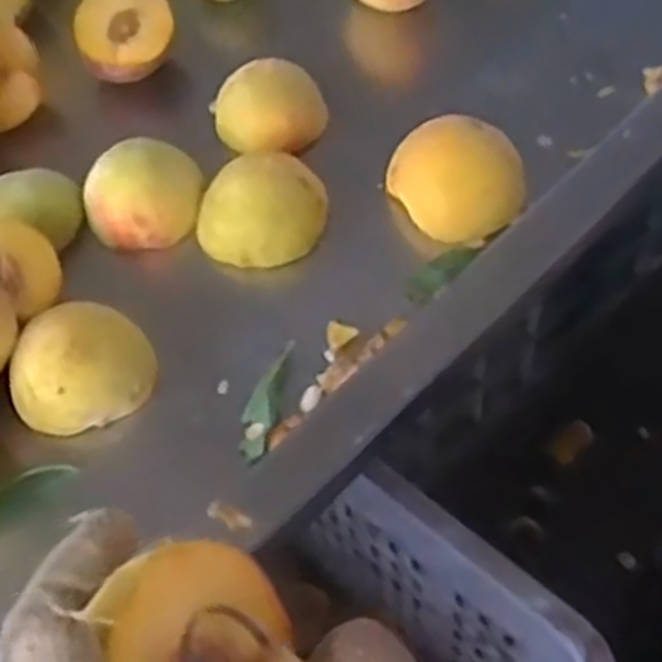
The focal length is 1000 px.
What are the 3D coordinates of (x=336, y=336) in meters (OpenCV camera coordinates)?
(0.003, 0.003, 0.480)

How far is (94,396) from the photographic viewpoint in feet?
1.50

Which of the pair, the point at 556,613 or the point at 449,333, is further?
the point at 556,613

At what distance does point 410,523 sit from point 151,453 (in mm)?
169

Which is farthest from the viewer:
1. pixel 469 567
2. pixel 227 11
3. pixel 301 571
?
pixel 301 571

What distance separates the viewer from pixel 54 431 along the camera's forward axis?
46.0 centimetres

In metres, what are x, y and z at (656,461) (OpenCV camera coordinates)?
(0.286, 0.114, 0.871)

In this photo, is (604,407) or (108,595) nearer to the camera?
(108,595)

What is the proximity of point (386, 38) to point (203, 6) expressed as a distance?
0.12 m

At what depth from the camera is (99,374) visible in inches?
17.94

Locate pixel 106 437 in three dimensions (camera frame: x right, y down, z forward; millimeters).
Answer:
(-106, 50, 473)

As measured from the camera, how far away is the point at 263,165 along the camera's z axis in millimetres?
497

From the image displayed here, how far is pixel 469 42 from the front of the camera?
608 millimetres

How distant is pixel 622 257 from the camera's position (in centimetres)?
91.2

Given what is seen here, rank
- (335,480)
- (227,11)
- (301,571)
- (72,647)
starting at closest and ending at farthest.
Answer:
(72,647), (335,480), (227,11), (301,571)

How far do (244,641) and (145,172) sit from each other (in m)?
0.28

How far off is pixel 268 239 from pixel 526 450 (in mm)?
442

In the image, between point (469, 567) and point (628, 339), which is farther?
point (628, 339)

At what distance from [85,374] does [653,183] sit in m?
0.60

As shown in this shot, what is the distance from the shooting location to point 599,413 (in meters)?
0.88

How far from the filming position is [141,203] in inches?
20.04

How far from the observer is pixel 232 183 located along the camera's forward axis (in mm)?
499

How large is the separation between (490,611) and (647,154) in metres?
0.27
